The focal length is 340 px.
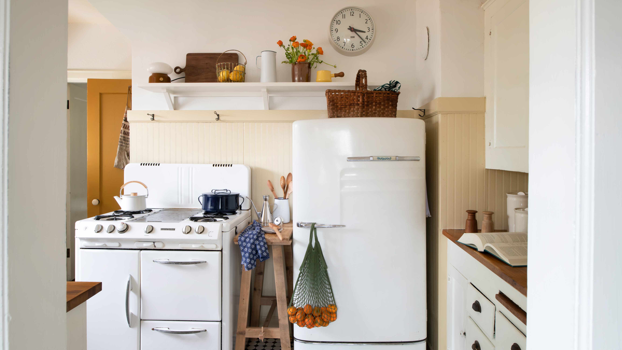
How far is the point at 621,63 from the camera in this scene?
58 centimetres

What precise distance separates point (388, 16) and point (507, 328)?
205cm

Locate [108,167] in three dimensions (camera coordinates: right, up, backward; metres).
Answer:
(-1.76, 0.06, -2.98)

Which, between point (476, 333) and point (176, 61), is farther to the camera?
point (176, 61)

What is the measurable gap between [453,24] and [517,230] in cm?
117

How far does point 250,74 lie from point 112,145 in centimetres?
147

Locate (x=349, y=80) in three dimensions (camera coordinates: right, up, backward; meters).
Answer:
(0.27, 0.67, -2.43)

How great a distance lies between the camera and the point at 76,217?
3377 millimetres

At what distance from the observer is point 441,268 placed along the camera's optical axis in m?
1.95

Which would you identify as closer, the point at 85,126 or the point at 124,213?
the point at 124,213

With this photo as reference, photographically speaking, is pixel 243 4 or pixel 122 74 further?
pixel 122 74

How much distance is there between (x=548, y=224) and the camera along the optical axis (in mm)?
672

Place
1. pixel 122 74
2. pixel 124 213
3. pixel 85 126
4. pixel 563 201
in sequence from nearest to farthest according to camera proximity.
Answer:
1. pixel 563 201
2. pixel 124 213
3. pixel 122 74
4. pixel 85 126

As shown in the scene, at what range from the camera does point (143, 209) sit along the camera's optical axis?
2.27 meters

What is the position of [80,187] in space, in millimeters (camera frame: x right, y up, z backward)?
(-2305, -124, -3418)

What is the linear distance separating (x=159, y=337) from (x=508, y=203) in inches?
78.5

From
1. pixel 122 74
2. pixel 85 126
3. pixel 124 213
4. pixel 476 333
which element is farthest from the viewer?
pixel 85 126

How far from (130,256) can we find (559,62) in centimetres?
204

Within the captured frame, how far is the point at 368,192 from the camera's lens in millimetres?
1804

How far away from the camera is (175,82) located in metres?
2.49

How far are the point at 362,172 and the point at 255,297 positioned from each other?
4.10ft

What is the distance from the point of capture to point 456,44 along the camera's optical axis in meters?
1.93

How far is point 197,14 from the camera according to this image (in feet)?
8.05
